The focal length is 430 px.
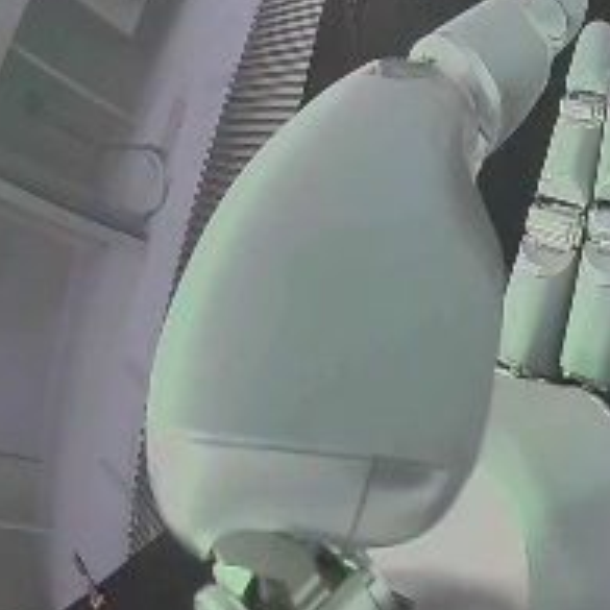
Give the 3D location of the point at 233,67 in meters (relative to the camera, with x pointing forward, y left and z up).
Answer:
(1.870, 0.370, 0.826)

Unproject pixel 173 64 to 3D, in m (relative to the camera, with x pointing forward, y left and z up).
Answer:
(1.871, 0.655, 0.819)

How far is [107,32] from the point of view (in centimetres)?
179.2

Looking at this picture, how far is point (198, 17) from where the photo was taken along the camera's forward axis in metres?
1.865

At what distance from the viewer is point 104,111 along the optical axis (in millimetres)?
1777

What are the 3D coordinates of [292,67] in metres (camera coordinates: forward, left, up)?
(1.475, 0.074, 0.670)

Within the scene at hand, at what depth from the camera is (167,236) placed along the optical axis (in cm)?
190.6

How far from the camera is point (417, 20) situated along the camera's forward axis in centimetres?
97.7

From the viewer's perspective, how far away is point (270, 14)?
1687mm

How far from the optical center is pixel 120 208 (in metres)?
1.897

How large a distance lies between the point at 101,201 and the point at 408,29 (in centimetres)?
143.9

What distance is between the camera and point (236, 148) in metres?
1.686

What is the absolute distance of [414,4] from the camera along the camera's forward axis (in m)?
0.995
